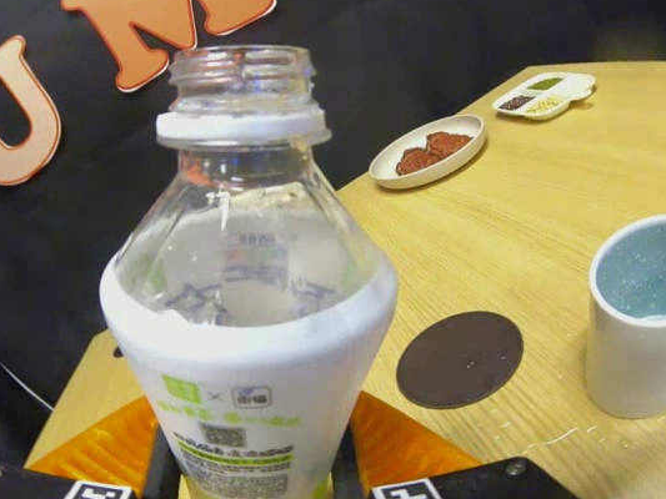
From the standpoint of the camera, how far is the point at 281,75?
68 millimetres

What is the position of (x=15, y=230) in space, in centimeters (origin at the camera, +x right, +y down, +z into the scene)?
(-63.3, -3.2, 64.6)

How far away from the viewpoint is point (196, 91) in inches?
2.69

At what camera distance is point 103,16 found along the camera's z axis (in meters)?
0.540

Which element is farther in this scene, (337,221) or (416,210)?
(416,210)

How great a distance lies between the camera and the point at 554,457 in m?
0.181

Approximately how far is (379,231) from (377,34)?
469mm

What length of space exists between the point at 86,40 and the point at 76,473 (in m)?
0.788

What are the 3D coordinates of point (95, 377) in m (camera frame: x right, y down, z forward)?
(-0.346, 0.234, 0.518)

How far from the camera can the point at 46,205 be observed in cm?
64.6

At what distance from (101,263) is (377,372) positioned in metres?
0.635

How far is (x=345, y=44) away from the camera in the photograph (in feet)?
2.195

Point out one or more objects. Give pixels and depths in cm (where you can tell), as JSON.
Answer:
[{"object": "white divided tray", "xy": [545, 94], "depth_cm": 58.6}, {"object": "small oval cream dish", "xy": [427, 150], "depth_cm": 61.4}, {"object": "white ceramic cup", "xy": [652, 318]}, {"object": "dark brown round coaster", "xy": [460, 361], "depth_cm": 28.3}, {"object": "clear plastic bottle", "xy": [248, 302]}]

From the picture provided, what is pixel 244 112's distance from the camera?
2.65 inches

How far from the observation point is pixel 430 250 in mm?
421

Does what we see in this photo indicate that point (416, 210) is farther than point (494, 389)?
Yes

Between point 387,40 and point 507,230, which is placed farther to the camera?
point 387,40

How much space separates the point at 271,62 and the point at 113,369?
59.2 cm
